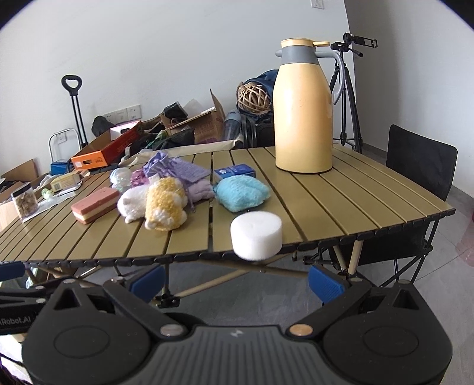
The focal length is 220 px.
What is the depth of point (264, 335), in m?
0.054
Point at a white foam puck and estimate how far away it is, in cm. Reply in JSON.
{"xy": [256, 235], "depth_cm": 23.7}
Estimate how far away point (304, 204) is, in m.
0.356
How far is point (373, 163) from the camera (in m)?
0.532
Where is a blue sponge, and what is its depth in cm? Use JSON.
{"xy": [241, 192], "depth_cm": 34.0}
